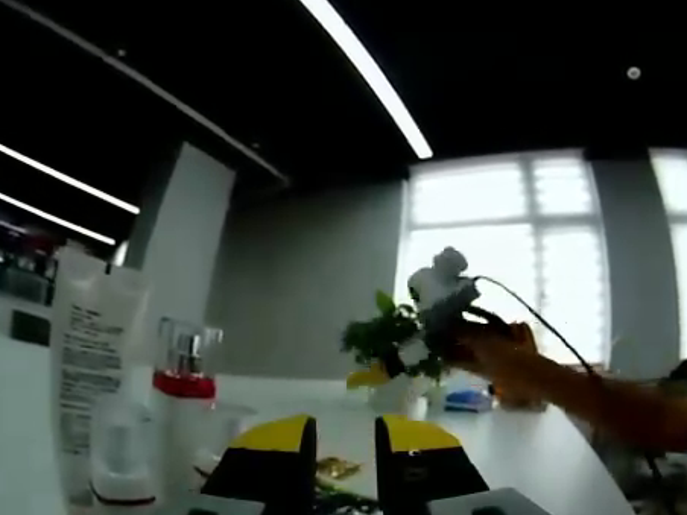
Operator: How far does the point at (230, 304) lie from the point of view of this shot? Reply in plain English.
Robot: Its depth is about 350.7 cm.
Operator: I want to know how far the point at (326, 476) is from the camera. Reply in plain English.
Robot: 32.8 cm from the camera.
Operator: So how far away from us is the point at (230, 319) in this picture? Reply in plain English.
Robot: It's about 342.2 cm away.
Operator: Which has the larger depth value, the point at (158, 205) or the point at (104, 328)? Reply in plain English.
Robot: The more distant is the point at (158, 205).
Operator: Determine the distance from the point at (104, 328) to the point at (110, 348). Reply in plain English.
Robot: Somewhere around 1.1 cm.
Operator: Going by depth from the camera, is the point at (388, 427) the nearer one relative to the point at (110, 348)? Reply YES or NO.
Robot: YES
